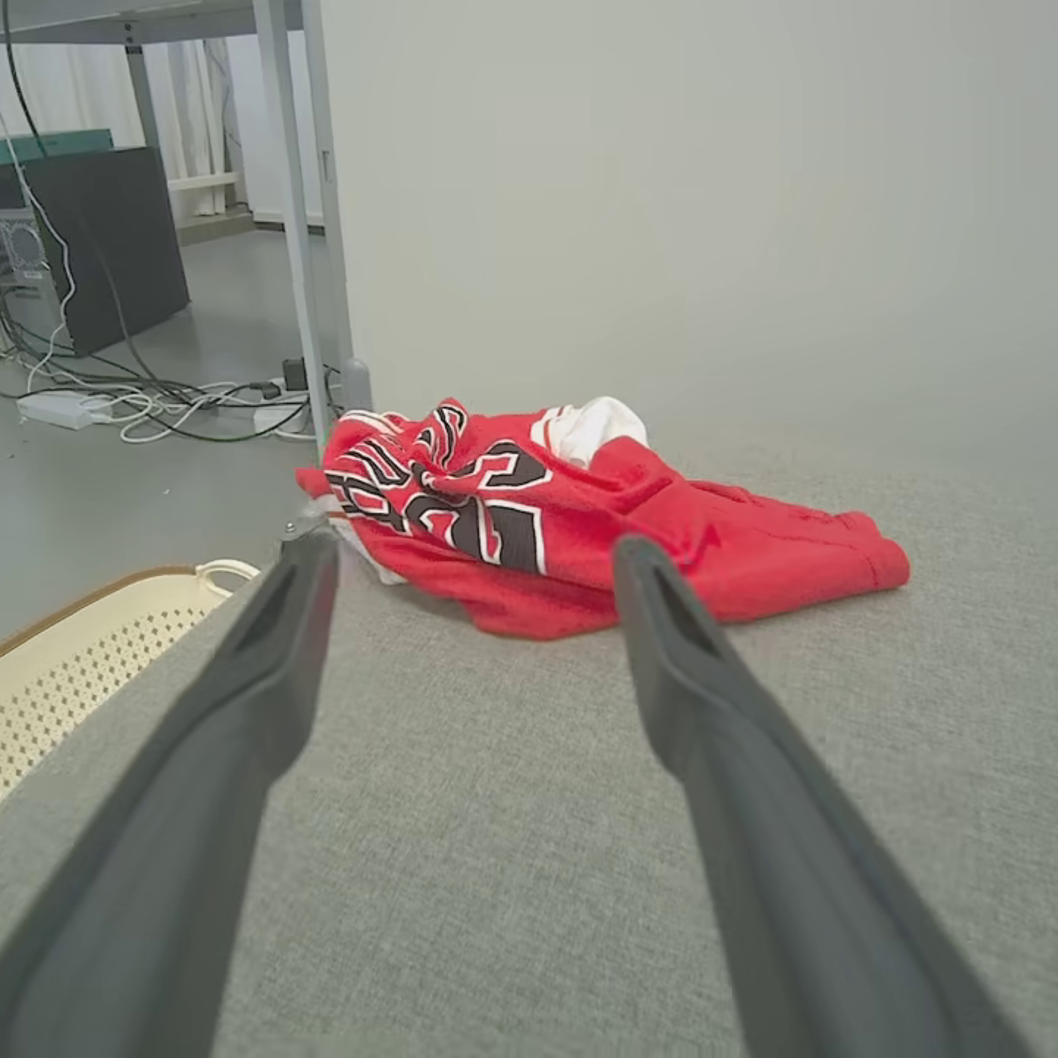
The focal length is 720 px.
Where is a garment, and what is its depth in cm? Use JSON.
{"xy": [487, 519], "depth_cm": 29.9}
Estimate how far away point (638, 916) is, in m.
0.20
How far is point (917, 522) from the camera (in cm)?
36.0
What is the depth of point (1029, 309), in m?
0.61
